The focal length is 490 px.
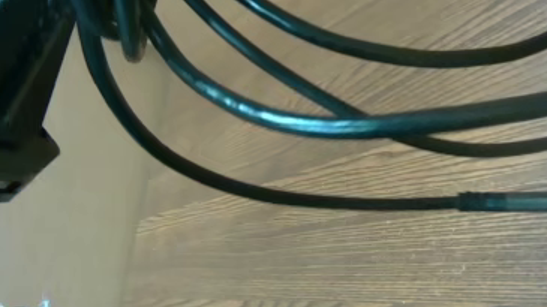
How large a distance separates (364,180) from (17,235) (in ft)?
2.31

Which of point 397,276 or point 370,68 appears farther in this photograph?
point 370,68

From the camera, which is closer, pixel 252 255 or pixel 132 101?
pixel 252 255

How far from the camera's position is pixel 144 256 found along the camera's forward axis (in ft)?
3.18

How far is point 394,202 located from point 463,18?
19.8 cm

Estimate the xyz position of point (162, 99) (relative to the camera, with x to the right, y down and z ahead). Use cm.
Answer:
(-25.9, -12.7, 115.7)

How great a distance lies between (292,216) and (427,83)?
0.23 meters

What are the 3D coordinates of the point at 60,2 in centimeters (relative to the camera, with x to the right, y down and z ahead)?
(-5.3, -3.8, 12.4)

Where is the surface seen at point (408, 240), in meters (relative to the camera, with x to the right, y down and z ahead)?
(0.128, 0.082, 0.454)

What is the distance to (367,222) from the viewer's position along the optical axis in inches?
19.81

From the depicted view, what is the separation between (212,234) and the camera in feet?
2.54

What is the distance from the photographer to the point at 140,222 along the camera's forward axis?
1042 millimetres

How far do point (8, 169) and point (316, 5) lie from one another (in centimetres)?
64.2

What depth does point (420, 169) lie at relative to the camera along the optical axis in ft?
1.54

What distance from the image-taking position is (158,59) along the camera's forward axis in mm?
1166

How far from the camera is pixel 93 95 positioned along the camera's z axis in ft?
3.49

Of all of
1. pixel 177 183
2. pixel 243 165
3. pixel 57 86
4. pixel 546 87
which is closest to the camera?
pixel 546 87

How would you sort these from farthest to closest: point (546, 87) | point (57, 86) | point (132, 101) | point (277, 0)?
point (132, 101) → point (57, 86) → point (277, 0) → point (546, 87)

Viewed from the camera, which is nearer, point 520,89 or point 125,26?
point 125,26

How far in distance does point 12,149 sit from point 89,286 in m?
0.92

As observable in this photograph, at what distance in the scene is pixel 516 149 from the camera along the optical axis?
39.3cm

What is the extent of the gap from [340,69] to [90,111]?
63.8 centimetres

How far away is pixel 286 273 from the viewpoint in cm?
58.8
